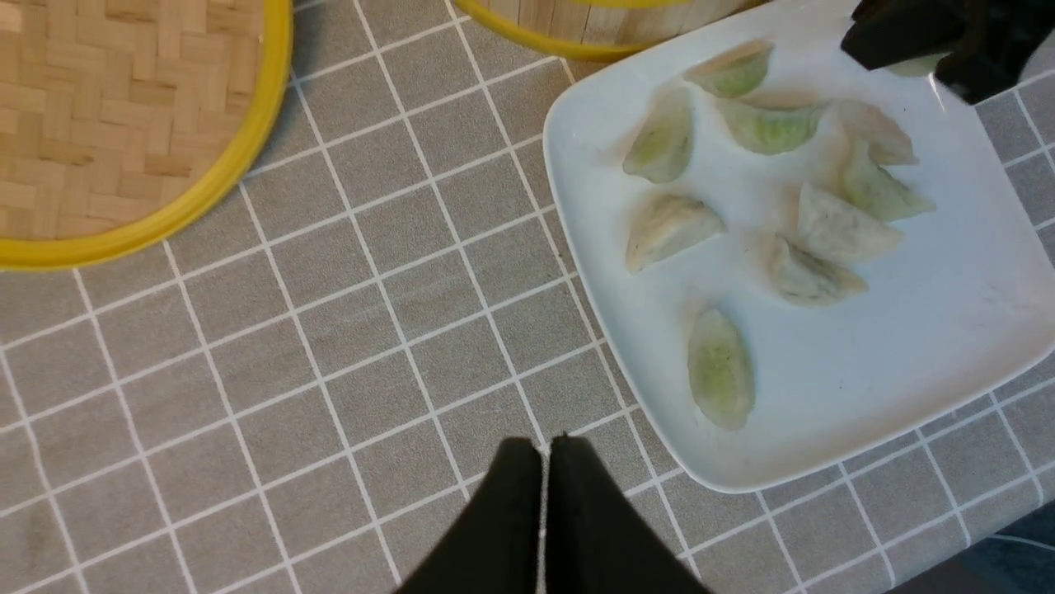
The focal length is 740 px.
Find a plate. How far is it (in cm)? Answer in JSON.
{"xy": [869, 364], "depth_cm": 40.2}
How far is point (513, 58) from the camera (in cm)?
41.8
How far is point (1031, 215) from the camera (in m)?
0.423
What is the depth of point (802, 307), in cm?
40.2
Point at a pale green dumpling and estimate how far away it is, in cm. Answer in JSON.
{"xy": [719, 360], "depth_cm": 38.1}
